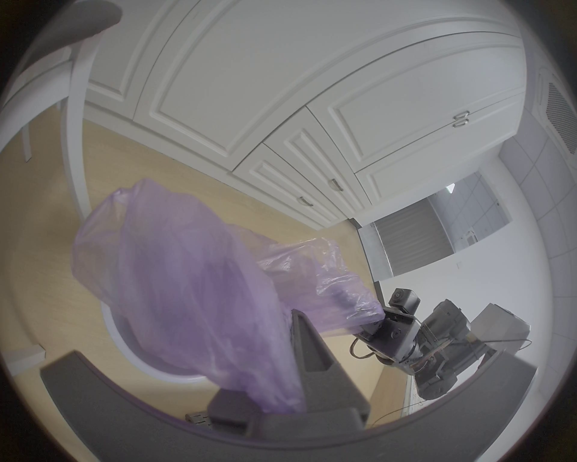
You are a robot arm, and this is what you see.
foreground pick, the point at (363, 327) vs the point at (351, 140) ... the point at (363, 327)
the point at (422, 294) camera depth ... 158 centimetres
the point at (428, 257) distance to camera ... 453 centimetres
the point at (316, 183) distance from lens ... 70 centimetres
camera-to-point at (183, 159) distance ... 48 centimetres
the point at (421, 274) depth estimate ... 168 centimetres
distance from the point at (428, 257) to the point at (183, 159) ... 705 centimetres
